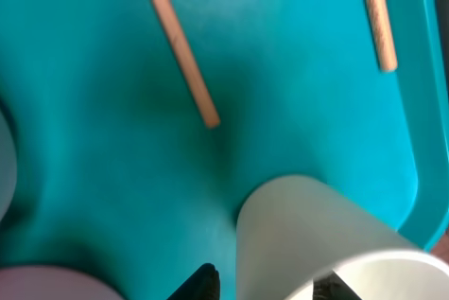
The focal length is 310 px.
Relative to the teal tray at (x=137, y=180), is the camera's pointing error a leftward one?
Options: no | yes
no
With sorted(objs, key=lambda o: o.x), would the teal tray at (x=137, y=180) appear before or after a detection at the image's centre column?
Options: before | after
before
